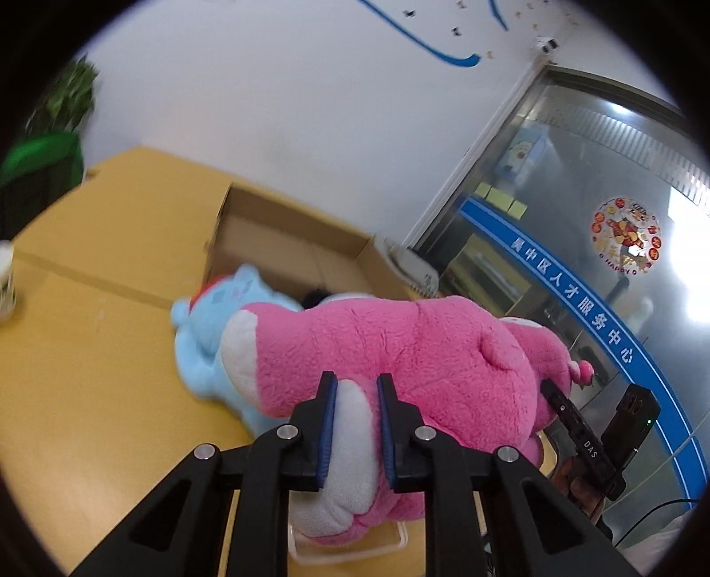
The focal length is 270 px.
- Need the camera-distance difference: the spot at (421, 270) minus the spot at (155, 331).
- 30.0 inches.
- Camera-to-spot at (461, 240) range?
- 48.7 inches.
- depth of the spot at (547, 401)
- 8.5 inches.
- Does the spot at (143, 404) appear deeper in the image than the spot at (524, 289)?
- No.
